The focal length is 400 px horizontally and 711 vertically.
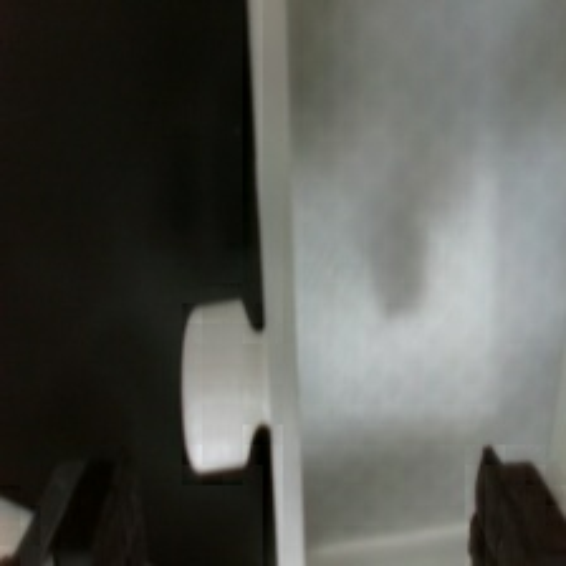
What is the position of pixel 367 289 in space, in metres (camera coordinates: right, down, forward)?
(0.021, 0.002, 0.105)

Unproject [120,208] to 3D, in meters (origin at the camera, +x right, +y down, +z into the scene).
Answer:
(-0.041, -0.010, 0.098)

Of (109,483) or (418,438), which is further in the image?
(418,438)

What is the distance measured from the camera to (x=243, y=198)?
0.10 meters

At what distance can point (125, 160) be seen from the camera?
0.312 ft

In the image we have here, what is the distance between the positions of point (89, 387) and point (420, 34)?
0.10m

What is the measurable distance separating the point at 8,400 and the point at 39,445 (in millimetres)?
10

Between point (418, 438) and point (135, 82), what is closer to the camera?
point (135, 82)

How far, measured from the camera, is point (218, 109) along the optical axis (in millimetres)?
94

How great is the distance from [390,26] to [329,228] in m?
0.03

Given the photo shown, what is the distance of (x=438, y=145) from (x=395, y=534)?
6.8 cm

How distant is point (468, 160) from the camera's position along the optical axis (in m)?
0.10

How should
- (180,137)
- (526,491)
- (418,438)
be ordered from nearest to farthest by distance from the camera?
1. (526,491)
2. (180,137)
3. (418,438)

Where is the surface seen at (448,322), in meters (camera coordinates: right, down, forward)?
(0.044, 0.007, 0.109)

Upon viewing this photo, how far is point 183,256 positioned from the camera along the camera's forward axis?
10.1 cm

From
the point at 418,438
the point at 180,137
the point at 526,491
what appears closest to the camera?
the point at 526,491

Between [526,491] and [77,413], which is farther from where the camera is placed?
[77,413]

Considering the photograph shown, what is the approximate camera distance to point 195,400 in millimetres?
81

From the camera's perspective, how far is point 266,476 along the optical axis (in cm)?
11.9

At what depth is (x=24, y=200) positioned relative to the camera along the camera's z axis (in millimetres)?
96

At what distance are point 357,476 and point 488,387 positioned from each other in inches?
1.58

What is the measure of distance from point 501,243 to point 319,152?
0.165 feet

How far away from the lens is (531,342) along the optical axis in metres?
0.11
